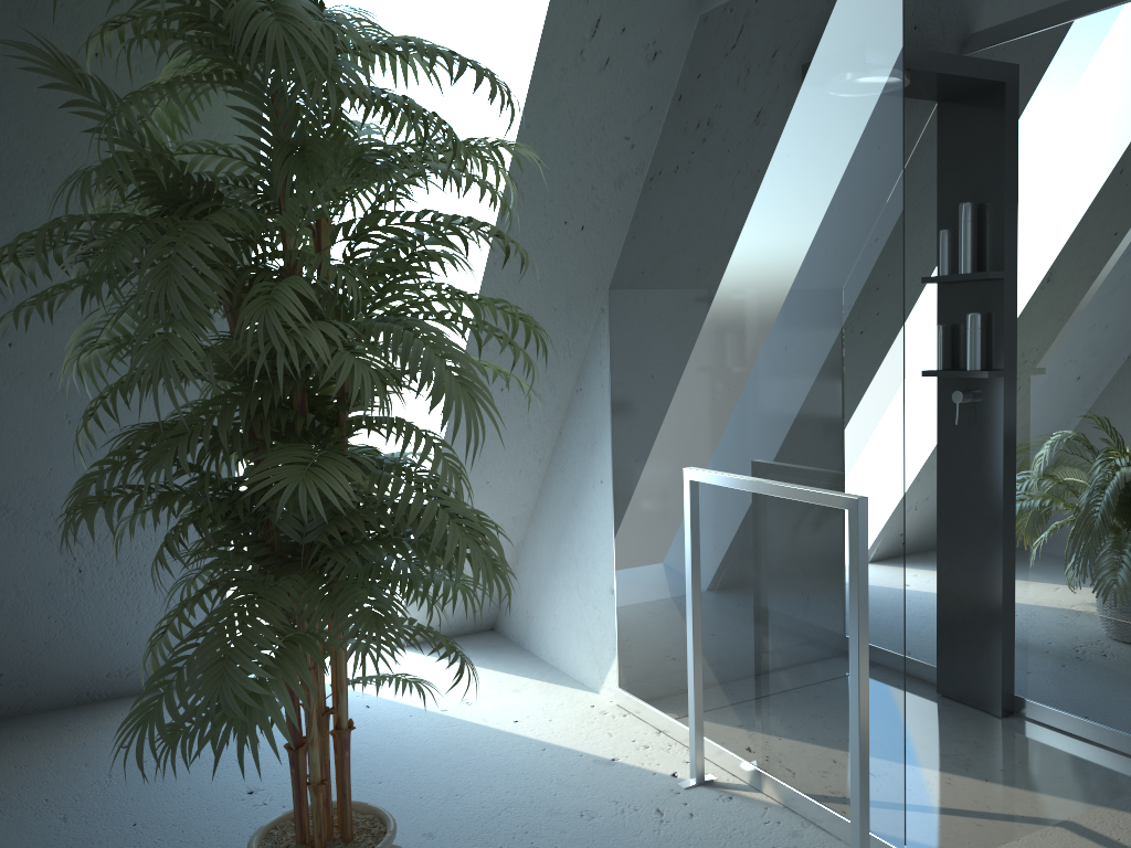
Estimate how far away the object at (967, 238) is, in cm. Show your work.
Edge pixels: (966, 201), (966, 274)
Actual span ≈ 22.0 cm
Span in the image = 274 - 201 = 73 px
Focal length ≈ 980 px
Distance from the camera = focal length × actual span / span in the image = 980 × 22.0 / 73 = 295.3 cm
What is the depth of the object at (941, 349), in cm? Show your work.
Edge pixels: (941, 324), (941, 369)
Actual span ≈ 14.3 cm
Span in the image = 369 - 324 = 45 px
Distance from the camera = focal length × actual span / span in the image = 980 × 14.3 / 45 = 311.4 cm
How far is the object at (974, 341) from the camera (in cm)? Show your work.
Edge pixels: (974, 312), (974, 370)
Actual span ≈ 17.9 cm
Span in the image = 370 - 312 = 58 px
Distance from the camera = focal length × actual span / span in the image = 980 × 17.9 / 58 = 302.4 cm
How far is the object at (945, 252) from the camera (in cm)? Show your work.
Edge pixels: (945, 228), (943, 276)
Actual span ≈ 14.9 cm
Span in the image = √((945 - 943)² + (276 - 228)²) = 48 px
Distance from the camera = focal length × actual span / span in the image = 980 × 14.9 / 48 = 304.2 cm
